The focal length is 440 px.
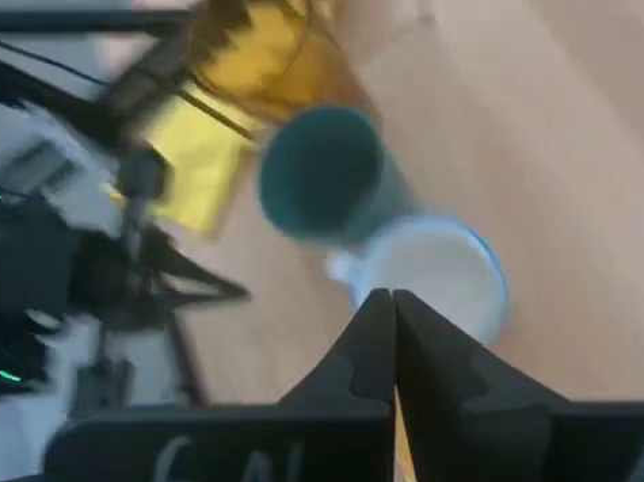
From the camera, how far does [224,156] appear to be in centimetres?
50.6

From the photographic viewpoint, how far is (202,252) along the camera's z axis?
19.95 inches

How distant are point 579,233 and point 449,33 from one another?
0.224 metres

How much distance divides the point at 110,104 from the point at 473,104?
0.462 metres

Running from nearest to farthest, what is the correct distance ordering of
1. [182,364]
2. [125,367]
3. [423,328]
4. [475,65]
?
[423,328], [125,367], [475,65], [182,364]

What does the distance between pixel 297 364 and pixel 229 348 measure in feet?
0.273

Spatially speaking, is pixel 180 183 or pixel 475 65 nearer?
pixel 475 65

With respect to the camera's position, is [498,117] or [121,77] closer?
[498,117]

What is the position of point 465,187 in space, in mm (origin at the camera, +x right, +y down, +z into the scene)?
(128, -47, 383)

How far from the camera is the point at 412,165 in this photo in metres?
0.410

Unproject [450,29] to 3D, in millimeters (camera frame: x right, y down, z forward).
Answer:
(124, -204, 415)

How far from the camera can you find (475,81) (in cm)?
39.6

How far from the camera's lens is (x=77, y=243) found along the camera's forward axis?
27.2cm

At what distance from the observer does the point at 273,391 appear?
1.438 ft

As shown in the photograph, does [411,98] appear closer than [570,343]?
No

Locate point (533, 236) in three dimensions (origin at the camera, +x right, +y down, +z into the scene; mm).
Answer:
(175, -4, 353)

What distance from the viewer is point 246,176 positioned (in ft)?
1.629

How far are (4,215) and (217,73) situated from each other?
0.149 metres

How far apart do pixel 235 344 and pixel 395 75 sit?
320mm

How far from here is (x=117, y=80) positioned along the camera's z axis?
58.9 cm

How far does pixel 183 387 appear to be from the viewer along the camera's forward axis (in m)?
0.487

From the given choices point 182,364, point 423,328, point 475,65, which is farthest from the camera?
point 182,364

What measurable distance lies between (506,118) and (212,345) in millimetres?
371
